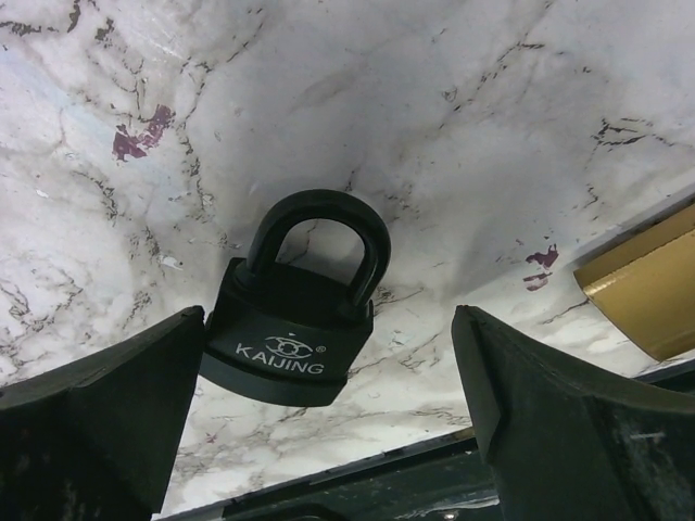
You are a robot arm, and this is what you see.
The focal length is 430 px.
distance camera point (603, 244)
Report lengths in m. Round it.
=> 0.14 m
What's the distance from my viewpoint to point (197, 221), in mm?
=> 141 mm
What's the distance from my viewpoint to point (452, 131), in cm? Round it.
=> 11 cm
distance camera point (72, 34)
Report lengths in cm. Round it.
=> 10 cm
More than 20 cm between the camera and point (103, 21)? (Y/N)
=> N
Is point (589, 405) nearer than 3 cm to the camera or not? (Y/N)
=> N
